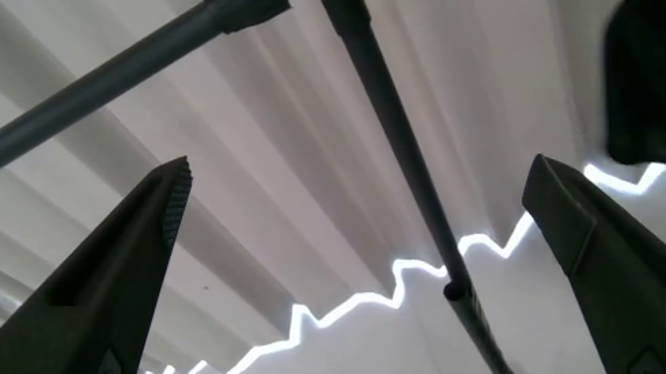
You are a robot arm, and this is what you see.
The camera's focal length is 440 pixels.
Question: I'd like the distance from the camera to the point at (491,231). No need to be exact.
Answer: Roughly 123 centimeters.

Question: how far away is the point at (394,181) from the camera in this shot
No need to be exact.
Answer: 108 centimeters or so.

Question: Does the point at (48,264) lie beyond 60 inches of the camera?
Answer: Nope.

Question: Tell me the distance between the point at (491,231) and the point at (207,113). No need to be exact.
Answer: That's roughly 82 centimeters.

